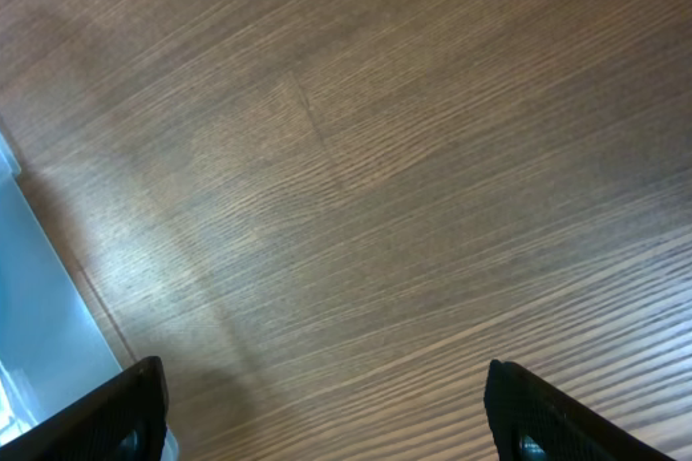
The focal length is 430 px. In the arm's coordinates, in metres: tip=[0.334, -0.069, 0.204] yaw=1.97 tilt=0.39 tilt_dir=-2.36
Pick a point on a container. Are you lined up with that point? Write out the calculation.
Container: at (15, 356)
Spot straight below the gripper: (385, 251)
Offset right in the image ≈ -0.225 m
Offset up in the image ≈ -0.063 m
Image right, in the arm's axes = (cos(yaw), sin(yaw)) = (cos(1.97), sin(1.97)) = (-0.389, 0.921)
Image up, in the arm's axes = (-sin(yaw), cos(yaw)) = (-0.921, -0.389)
Move = offset right × image right + offset up × image up = -0.225 × (-0.389, 0.921) + (-0.063) × (-0.921, -0.389) = (0.146, -0.183) m
New position = tip + move = (0.334, -0.069) + (0.146, -0.183) = (0.480, -0.252) m
Length of the move = √(0.146² + (-0.183)²) = 0.234 m
Lined up (within 0.02 m)? 0.234 ≥ 0.02, so no
